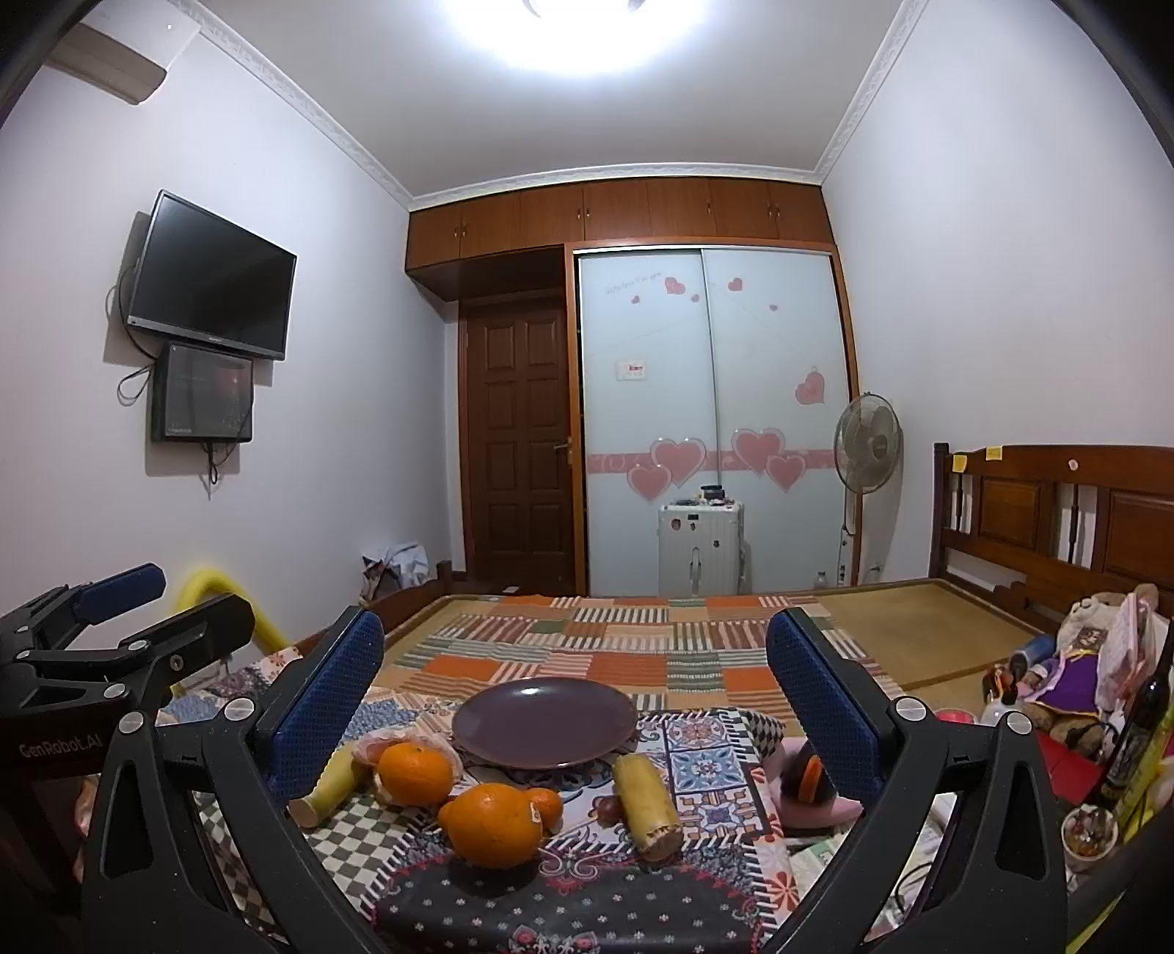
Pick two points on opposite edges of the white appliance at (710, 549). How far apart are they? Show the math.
True span ≈ 36.8 cm
Endpoints: (659, 549), (742, 549)
Span in the image = 742 - 659 = 83 px
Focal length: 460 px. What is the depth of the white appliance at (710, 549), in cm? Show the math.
Depth = focal length * true span / span in the image = 460 * 36.8 / 83 = 204.0 cm
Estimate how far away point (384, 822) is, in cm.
27.6
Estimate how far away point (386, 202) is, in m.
2.141
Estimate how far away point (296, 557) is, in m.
1.583
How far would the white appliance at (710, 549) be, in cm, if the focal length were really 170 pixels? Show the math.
Depth = focal length * true span / span in the image = 170 * 36.8 / 83 = 75.4 cm
